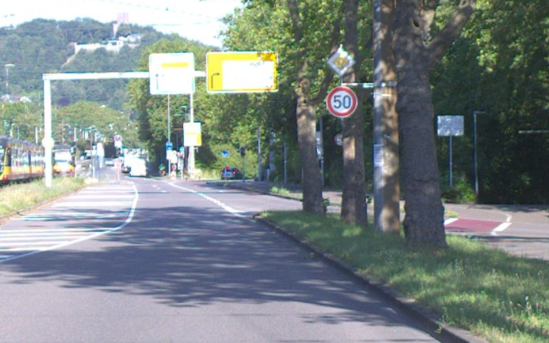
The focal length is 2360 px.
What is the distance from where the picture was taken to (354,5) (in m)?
59.4

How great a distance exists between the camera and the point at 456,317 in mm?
22122

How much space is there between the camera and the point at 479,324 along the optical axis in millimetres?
20648

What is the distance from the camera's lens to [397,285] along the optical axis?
2783 cm

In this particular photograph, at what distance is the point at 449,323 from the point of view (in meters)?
21.8
